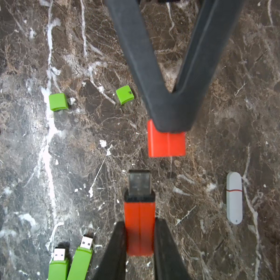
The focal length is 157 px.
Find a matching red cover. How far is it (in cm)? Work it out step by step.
Pixel: (167, 144)
Edge pixels: (147, 138), (185, 138)
Size in the image = 185 − 147 = 38 px
True size ≈ 1.7 cm
Distance = focal length × true size / size in the image = 157 × 1.7 / 38 = 7.0 cm
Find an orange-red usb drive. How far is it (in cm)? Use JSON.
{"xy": [139, 217], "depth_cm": 8.6}
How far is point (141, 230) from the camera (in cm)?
8.8
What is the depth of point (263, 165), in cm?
21.5
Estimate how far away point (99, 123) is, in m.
0.20
